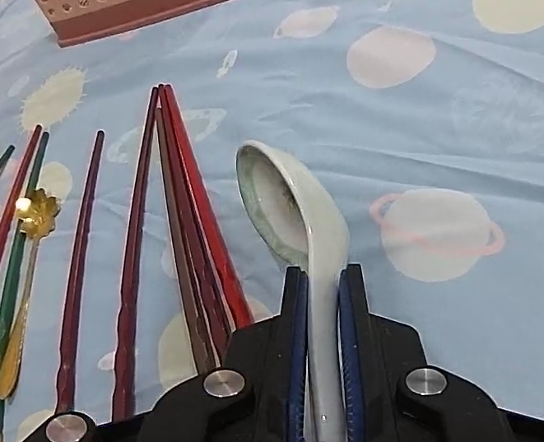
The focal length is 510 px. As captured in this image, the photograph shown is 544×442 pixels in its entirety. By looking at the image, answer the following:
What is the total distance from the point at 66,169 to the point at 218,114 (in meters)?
0.103

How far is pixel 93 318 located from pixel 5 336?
0.187 ft

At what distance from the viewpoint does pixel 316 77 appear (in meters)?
0.261

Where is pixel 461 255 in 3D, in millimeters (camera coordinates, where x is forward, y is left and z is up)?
(180, -69, -14)

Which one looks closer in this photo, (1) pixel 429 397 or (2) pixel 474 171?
(1) pixel 429 397

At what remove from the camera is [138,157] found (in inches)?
10.77

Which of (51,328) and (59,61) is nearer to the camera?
(51,328)

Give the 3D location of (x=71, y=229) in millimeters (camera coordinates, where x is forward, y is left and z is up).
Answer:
(261, 108, -7)

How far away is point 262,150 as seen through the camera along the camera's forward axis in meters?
0.163

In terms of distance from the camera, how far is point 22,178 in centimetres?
30.4

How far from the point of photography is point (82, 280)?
0.778ft

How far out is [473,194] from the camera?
0.628 ft

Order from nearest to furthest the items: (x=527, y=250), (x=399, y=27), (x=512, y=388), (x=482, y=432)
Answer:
1. (x=482, y=432)
2. (x=512, y=388)
3. (x=527, y=250)
4. (x=399, y=27)

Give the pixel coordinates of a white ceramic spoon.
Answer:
[297,215]

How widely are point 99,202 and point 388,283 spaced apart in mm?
161

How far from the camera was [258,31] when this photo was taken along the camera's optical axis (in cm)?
30.4

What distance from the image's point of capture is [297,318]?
99 millimetres

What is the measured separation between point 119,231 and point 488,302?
17.3cm
